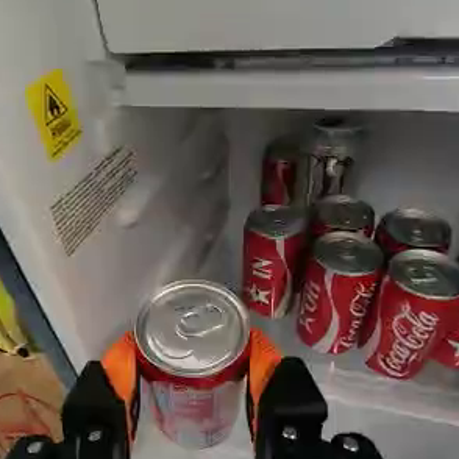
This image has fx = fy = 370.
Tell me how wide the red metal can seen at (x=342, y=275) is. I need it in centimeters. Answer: 5.3 centimeters
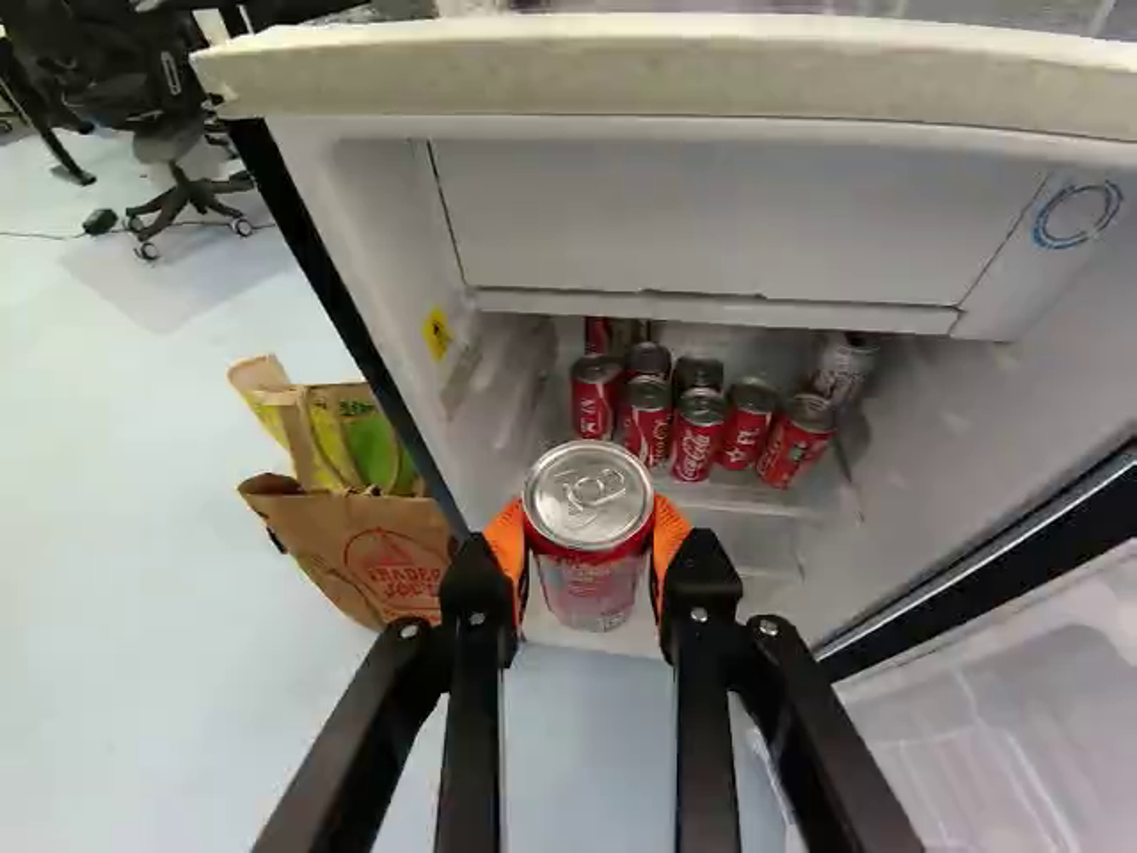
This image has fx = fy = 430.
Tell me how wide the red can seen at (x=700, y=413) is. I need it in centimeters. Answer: 4.8 centimeters
